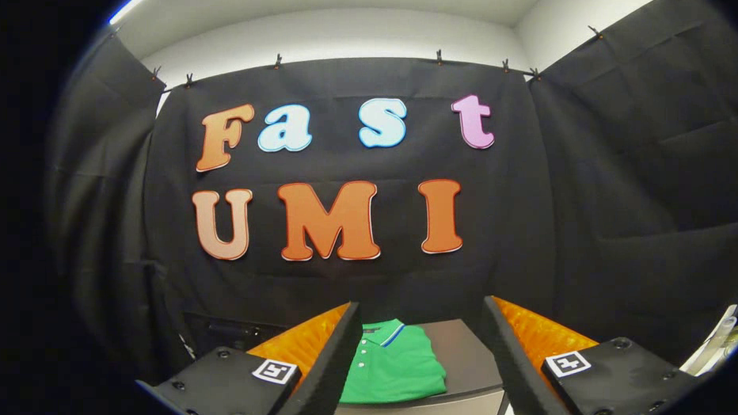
Q: So how far away from us is the folded green polo shirt in this picture? Use a full sentence. Answer NOT_FOUND if you can't see it.
A: The z-distance from the camera to the folded green polo shirt is 37.8 centimetres.
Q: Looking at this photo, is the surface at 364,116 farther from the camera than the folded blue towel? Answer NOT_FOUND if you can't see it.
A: NOT_FOUND
